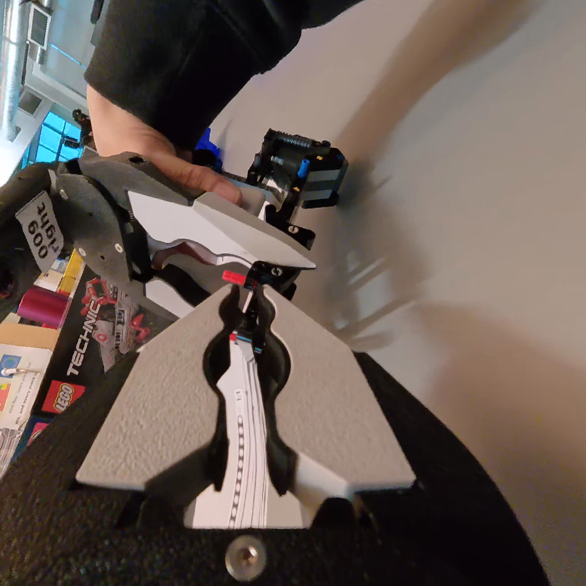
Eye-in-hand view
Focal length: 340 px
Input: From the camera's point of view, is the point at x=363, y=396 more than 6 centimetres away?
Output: yes
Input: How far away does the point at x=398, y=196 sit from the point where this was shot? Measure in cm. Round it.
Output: about 24 centimetres
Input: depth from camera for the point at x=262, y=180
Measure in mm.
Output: about 252 millimetres
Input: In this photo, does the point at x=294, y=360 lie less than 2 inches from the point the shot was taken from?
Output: no
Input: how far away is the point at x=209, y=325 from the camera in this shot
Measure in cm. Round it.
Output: about 10 centimetres
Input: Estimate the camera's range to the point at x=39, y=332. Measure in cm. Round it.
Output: about 43 centimetres
